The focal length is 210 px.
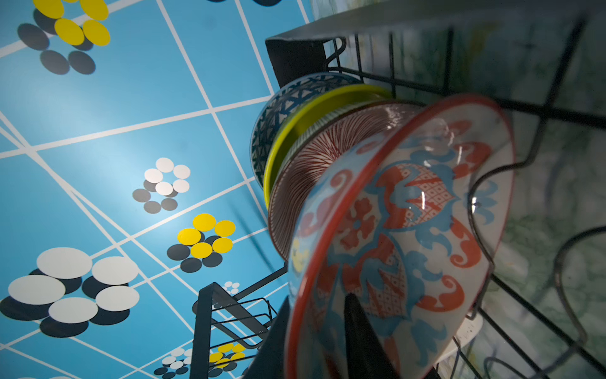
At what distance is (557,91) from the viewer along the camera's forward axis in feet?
0.25

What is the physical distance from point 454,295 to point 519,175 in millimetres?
67

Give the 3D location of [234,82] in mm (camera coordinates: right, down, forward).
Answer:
(-105, -126, 277)

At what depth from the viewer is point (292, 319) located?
5.8 centimetres

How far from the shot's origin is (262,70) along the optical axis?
0.28m

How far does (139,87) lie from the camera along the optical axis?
24.6 cm

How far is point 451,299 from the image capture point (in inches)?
4.59

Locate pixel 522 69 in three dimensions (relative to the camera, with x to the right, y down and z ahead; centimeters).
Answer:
(8.0, -4.2, 8.1)

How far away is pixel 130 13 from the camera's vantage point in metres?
0.22

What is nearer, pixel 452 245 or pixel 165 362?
pixel 452 245

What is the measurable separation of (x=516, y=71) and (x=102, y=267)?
49.5 cm

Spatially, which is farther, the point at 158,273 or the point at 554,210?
the point at 158,273

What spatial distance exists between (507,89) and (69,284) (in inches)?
20.90

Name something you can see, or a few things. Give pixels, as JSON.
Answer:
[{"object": "floral bowl", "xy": [410, 230]}]

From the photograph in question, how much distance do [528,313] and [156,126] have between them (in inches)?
15.26

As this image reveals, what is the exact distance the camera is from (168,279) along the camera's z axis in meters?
0.37

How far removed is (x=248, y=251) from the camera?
1.333 ft

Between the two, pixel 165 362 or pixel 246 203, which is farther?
pixel 165 362
